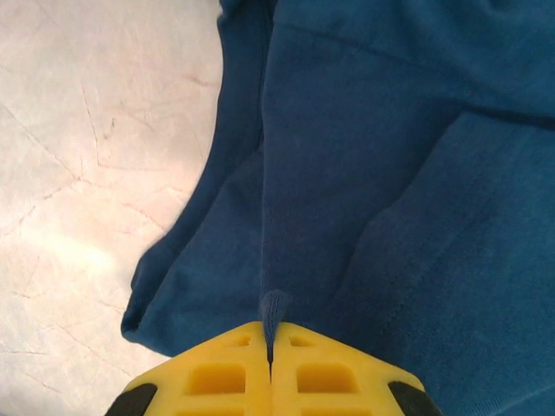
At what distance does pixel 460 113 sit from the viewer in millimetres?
168

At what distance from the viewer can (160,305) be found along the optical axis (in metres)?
0.172

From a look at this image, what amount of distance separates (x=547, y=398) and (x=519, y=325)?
0.132 ft

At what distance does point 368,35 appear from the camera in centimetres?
16.6

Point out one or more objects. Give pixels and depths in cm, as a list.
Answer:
- navy shirt (395, 166): 17.0 cm

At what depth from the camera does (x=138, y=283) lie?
0.602 feet

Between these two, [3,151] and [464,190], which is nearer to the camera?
[464,190]

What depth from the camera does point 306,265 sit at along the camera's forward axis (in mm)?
167

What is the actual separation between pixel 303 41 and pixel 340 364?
14.5 centimetres

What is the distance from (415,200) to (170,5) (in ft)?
0.474

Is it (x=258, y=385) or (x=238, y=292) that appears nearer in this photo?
(x=258, y=385)

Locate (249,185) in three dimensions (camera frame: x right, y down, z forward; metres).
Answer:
(-0.014, -0.011, 0.177)

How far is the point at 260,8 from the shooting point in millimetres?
169

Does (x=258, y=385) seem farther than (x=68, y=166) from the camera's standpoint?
No

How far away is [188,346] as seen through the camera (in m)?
0.172

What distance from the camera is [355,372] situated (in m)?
0.068

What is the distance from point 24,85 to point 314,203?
15.7 centimetres

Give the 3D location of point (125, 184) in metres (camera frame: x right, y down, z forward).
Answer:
(-0.077, -0.012, 0.183)
